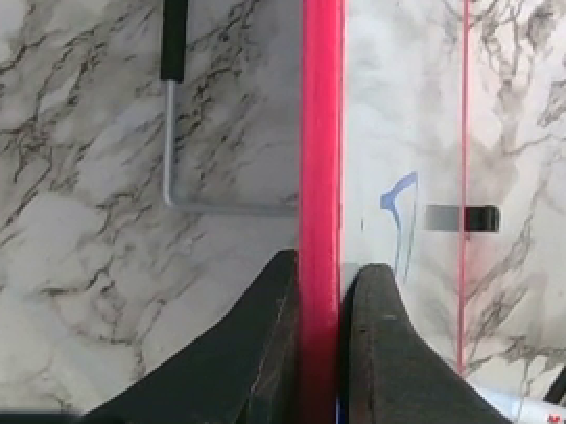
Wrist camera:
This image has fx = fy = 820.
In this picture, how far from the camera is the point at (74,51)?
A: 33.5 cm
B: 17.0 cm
A
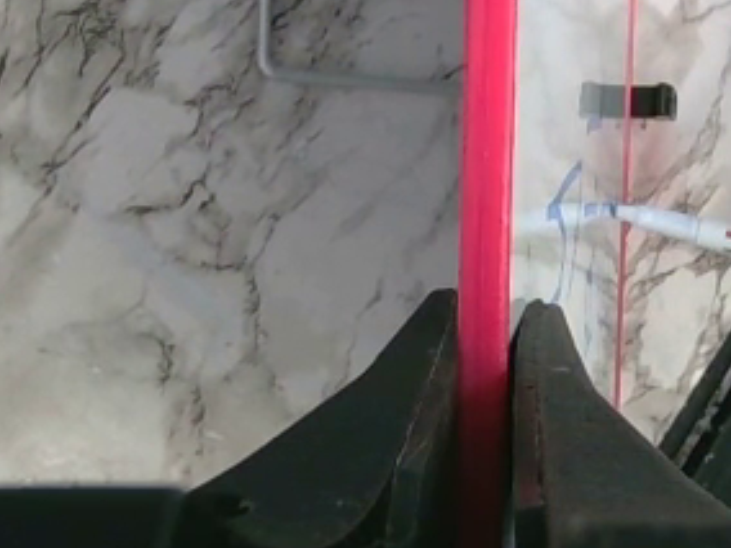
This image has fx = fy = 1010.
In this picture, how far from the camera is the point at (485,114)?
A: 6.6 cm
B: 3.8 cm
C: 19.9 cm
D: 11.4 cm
D
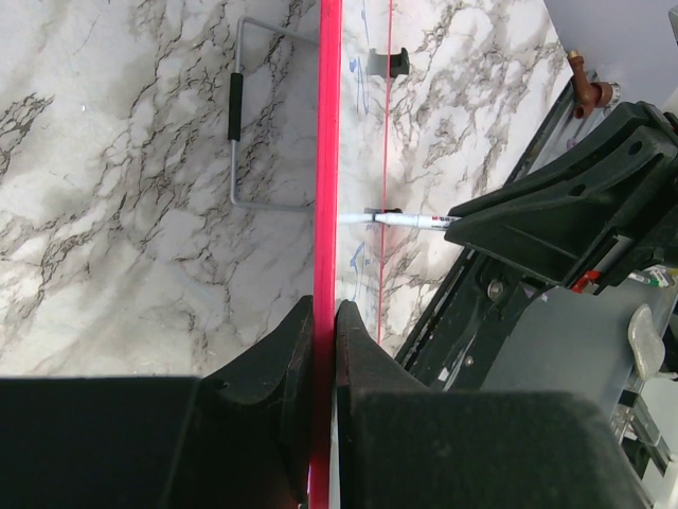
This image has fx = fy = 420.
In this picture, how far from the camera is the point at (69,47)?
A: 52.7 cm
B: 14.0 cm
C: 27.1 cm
C
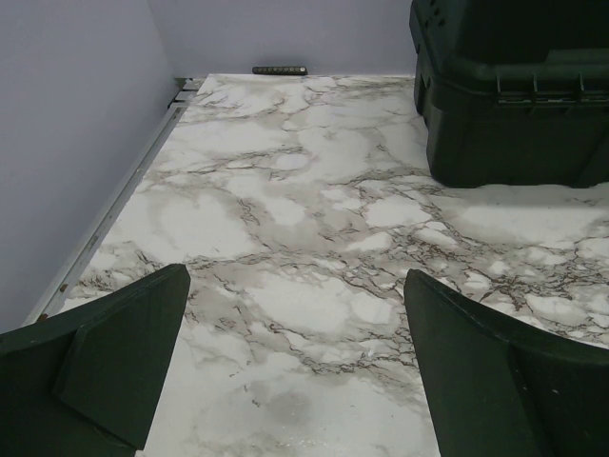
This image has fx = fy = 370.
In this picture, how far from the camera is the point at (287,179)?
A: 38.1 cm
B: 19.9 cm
A
